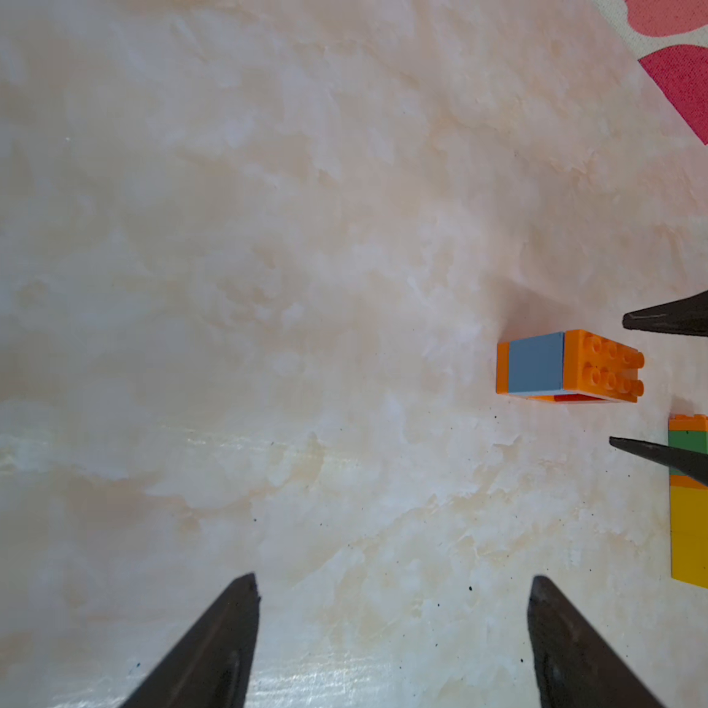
Only counting the approach direction, the yellow-orange-green assembly located at [697, 542] is forward of the fingertip plane by 19.2 cm.
The arm's lateral step to align the jaws with the yellow-orange-green assembly located at [697, 542] is 26.8 cm to the right.
